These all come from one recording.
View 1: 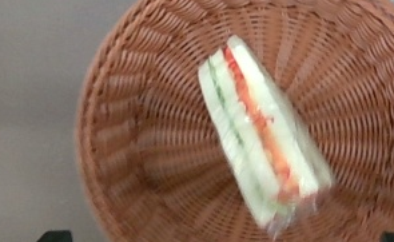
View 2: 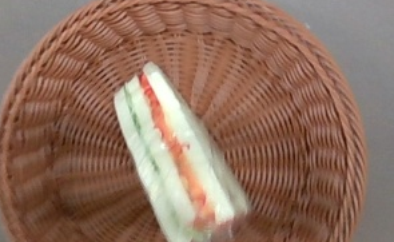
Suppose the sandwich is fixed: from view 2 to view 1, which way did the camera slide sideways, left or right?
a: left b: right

a

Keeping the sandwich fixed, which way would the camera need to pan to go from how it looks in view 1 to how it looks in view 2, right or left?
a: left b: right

b

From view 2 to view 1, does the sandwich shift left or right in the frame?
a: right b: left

a

